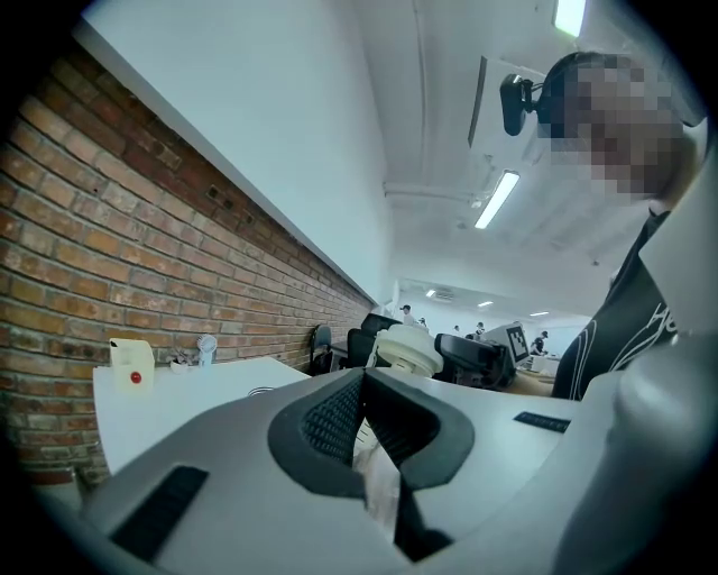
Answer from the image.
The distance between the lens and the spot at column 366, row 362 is 50.7 in.
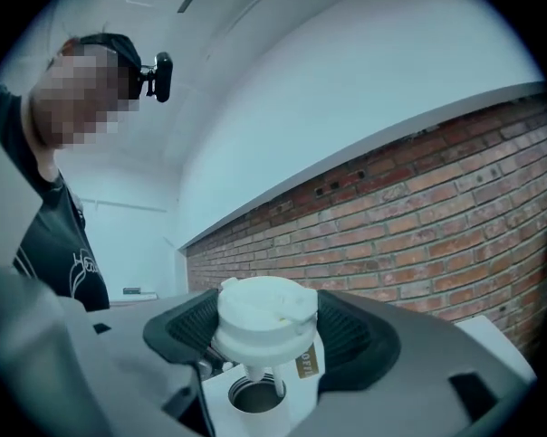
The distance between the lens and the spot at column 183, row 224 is 68.4 in.
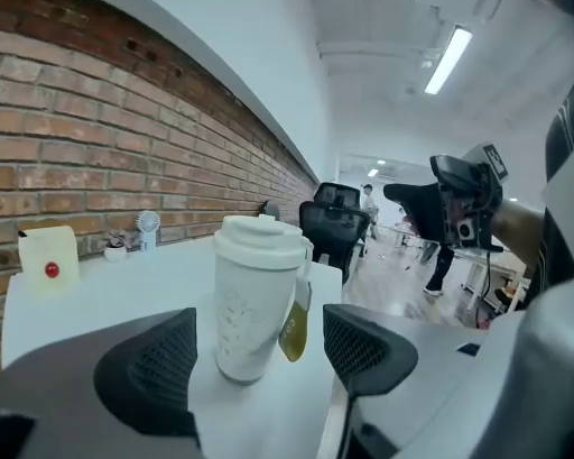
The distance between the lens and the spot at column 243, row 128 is 31.8 in.
